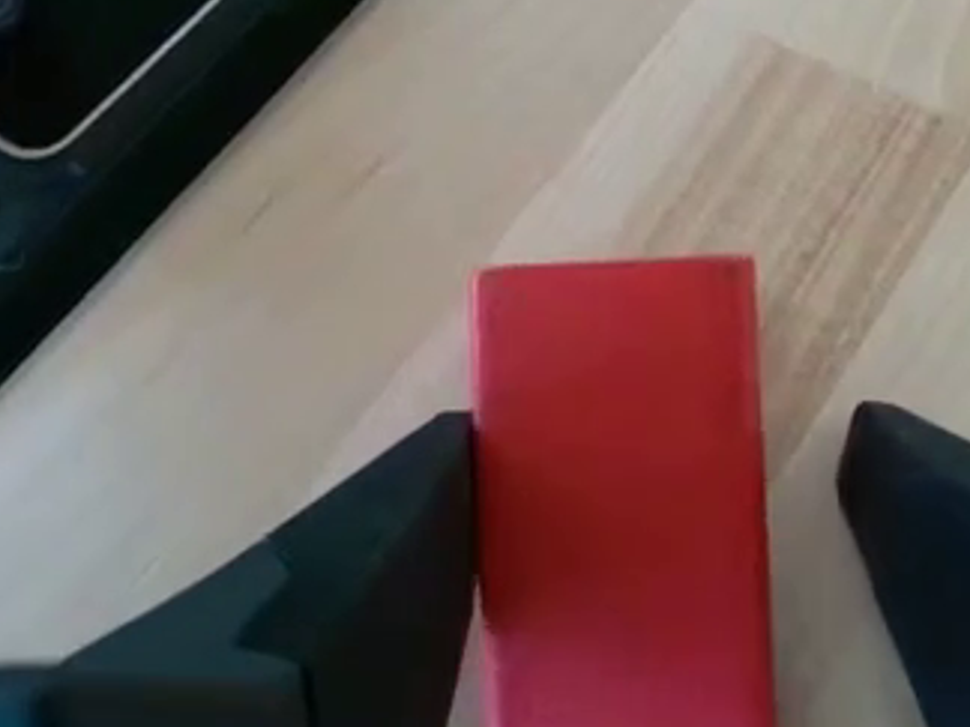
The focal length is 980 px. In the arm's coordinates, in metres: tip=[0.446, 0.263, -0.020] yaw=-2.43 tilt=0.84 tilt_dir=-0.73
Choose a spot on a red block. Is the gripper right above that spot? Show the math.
Red block: pixel (624, 522)
Spot straight below the gripper: (691, 459)
Error right in the image: about -0.006 m
Error up in the image: about -0.010 m
Image right, in the arm's axes = (cos(yaw), sin(yaw)) = (cos(-2.43), sin(-2.43)) = (-0.757, -0.653)
Image up, in the arm's axes = (-sin(yaw), cos(yaw)) = (0.653, -0.757)
Move = error right * image right + error up * image up = -0.006 * (-0.757, -0.653) + (-0.010) * (0.653, -0.757) = (-0.002, 0.011) m
Goal = tip + move = (0.446, 0.263) + (-0.002, 0.011) = (0.444, 0.274) m
Distance to move = sqrt((-0.002)^2 + 0.011^2) = 0.011 m
Lined up (within 0.02 m)? 0.011 < 0.02, so yes
